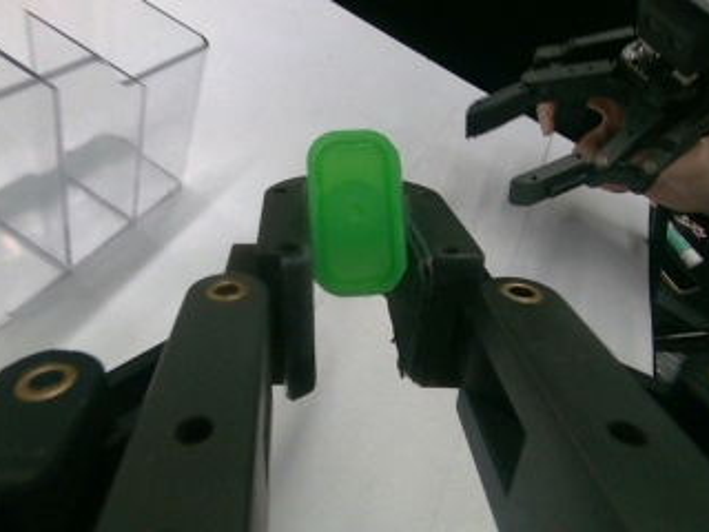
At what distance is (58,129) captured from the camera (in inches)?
6.00

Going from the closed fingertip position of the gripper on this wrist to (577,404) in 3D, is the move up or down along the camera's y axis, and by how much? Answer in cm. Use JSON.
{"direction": "down", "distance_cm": 2.1}

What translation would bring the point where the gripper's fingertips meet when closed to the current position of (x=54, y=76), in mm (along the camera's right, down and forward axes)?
(-88, -54, 32)

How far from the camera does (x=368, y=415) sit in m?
0.221

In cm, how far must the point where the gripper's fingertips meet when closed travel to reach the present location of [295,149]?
22.9

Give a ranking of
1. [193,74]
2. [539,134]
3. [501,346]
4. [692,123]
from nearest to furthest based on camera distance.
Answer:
[501,346], [193,74], [692,123], [539,134]

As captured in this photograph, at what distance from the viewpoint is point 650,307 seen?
1.235ft

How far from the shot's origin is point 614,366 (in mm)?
66

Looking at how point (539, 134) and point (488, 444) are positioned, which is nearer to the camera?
point (488, 444)

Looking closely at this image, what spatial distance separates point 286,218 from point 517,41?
1.726 ft

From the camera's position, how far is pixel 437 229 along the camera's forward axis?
0.093m

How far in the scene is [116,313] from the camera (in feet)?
0.662

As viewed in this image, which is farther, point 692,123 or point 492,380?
point 692,123

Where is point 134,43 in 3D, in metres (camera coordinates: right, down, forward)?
(-0.100, -0.101, 0.210)

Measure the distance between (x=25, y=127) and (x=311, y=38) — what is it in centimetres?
34.1

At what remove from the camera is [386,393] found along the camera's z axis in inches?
9.13

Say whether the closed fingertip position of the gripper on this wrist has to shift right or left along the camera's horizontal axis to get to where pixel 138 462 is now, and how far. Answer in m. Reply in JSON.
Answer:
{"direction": "left", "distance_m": 0.018}

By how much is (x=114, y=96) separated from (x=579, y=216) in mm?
373

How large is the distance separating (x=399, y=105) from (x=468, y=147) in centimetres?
6.9

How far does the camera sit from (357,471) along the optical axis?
0.202 meters

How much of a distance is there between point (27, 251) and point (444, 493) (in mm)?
199

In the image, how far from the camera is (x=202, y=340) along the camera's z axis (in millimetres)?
66

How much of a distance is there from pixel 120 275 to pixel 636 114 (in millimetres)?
289

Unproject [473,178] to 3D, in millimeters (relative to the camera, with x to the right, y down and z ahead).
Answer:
(92, -69, 389)

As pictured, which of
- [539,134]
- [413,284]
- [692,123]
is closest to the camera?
[413,284]

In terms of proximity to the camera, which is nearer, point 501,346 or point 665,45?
point 501,346

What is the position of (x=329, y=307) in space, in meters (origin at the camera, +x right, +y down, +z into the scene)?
(-0.014, 0.021, 0.251)
